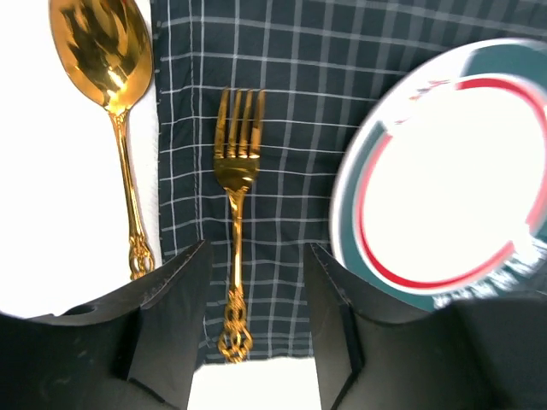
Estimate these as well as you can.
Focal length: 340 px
[INFO] gripper tip distance to the gold spoon @ 120,112: 10.4 cm
[INFO] the gold fork @ 235,214 forward offset from the fingertips along the gripper's axis: 4.9 cm
[INFO] claw tip to the plate @ 453,163 distance: 16.3 cm
[INFO] required lateral move for the gold fork @ 235,214: Left
